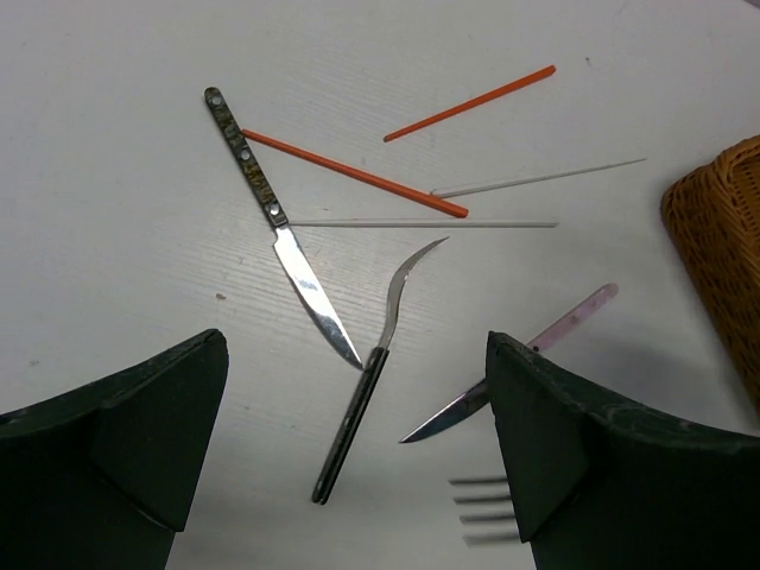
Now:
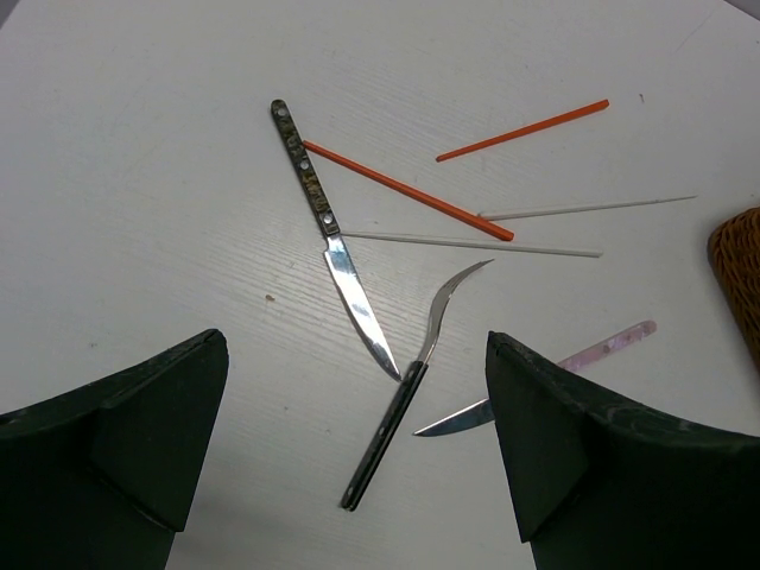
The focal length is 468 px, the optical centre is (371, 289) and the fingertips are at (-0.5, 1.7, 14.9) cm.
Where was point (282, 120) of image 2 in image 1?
[217, 109]
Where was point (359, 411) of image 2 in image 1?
[322, 404]
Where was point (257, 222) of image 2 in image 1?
[200, 219]
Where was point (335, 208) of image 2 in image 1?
[281, 198]
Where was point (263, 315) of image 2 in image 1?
[215, 315]
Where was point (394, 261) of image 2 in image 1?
[347, 248]
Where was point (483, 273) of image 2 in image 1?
[439, 252]
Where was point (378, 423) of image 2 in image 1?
[343, 413]
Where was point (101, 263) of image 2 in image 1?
[35, 275]
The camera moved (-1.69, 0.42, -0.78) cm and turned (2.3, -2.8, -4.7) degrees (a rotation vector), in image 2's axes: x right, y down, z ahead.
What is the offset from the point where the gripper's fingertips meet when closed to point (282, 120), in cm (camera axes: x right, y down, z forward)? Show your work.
Same point in image 1: (217, 109)
Lens distortion: small
Without the rotation = (217, 109) rotated by (-2.3, 2.8, 4.7) degrees = (258, 122)
Disparity in x = 258 - 282 = -24 px
Pixels from centre = 258 - 371 = -113 px
Depth = (focal length * move right - pixels from centre * move ahead) / disparity = (468 * (-1.69) - (-113) * (-0.78)) / (-24) = (-790.92 - 88.14) / (-24) = -879.06 / (-24) = 36.6 cm
Right of the camera = (x - centre x) * depth / focal length = (282 - 371) * 36.6 / 468 = -7.0 cm
Down from the camera = (y - centre y) * depth / focal length = (120 - 289) * 36.6 / 468 = -13.2 cm
From the fingertips = (right, down, depth) - fingertips = (-7.0, -13.2, 36.6) - (-0.5, 1.7, 14.9) = (-6.5, -14.9, 21.7) cm
Would the fingertips close on that exact spot? no
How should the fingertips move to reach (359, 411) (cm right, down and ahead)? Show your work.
Same point in image 1: (322, 404)
Lens distortion: small
Without the rotation = (322, 404) rotated by (-2.3, 2.8, 4.7) degrees = (335, 420)
Disparity in x = 335 - 359 = -24 px
Pixels from centre = 335 - 371 = -36 px
Depth = (focal length * move right - pixels from centre * move ahead) / disparity = (468 * (-1.69) - (-36) * (-0.78)) / (-24) = (-790.92 - 28.08) / (-24) = -819 / (-24) = 34.1 cm
Right of the camera = (x - centre x) * depth / focal length = (359 - 371) * 34.1 / 468 = -0.9 cm
Down from the camera = (y - centre y) * depth / focal length = (411 - 289) * 34.1 / 468 = 8.9 cm
From the fingertips = (right, down, depth) - fingertips = (-0.9, 8.9, 34.1) - (-0.5, 1.7, 14.9) = (-0.4, 7.2, 19.2) cm
Would the fingertips close on that exact spot? no
